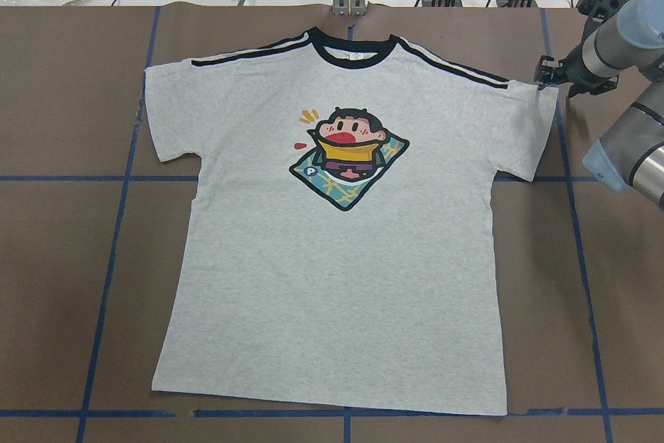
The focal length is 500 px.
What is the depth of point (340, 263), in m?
0.839
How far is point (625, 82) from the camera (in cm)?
98.2
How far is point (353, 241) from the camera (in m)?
0.852
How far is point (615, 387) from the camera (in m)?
0.777
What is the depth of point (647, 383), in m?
0.781
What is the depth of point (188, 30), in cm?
100.9
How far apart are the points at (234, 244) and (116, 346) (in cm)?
24.5
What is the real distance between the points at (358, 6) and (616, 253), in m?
0.689
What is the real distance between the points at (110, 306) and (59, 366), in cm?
11.3
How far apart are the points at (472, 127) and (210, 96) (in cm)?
50.6
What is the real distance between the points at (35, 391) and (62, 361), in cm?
5.5
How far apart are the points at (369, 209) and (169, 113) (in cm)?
42.6
